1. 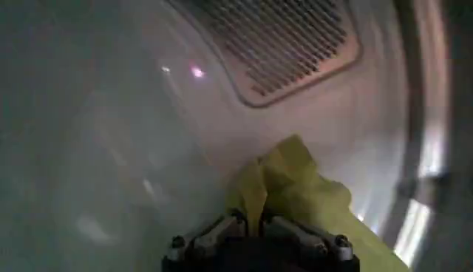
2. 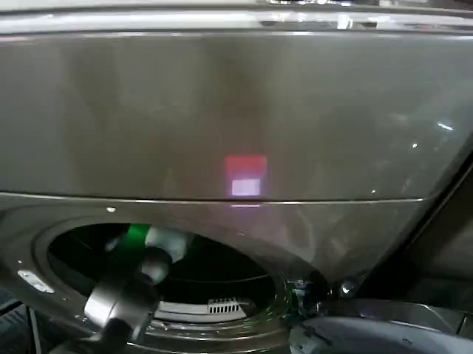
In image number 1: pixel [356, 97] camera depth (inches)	7.8
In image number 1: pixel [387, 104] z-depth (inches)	7.9
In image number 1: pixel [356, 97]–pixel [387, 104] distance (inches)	1.1
